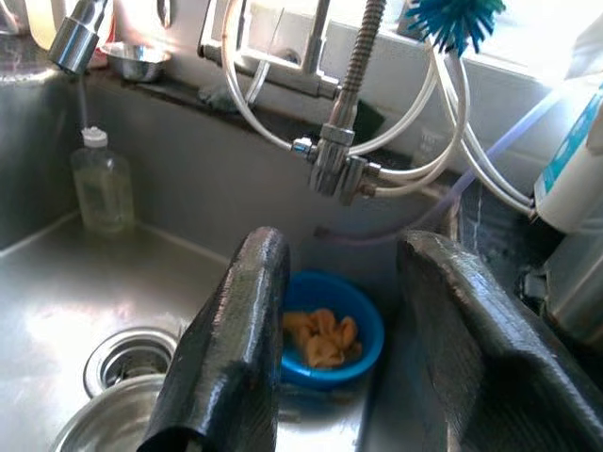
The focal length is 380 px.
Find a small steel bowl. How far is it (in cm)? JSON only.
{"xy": [138, 63], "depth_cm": 48.9}
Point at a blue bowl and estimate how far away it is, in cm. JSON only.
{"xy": [313, 291], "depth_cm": 52.7}
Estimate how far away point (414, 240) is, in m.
0.09
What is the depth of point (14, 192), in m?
0.49
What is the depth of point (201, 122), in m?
0.49
